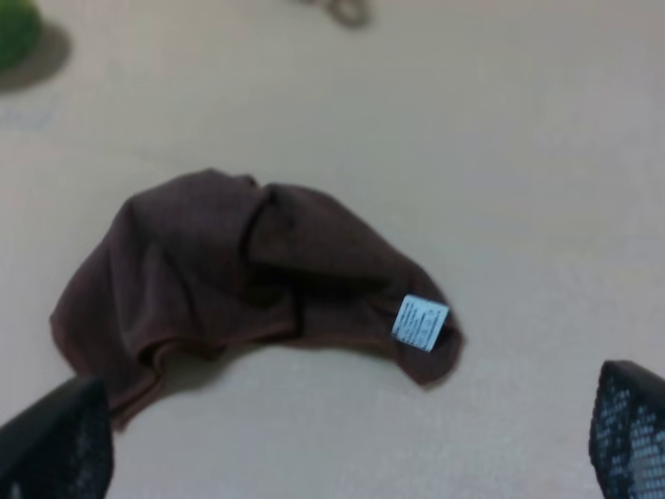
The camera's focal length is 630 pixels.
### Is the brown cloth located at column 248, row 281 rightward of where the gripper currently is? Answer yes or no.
No

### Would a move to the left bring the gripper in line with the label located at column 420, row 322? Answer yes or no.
No

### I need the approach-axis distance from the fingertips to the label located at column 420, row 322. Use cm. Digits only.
21.0

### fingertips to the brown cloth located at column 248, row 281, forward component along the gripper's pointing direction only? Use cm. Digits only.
21.8

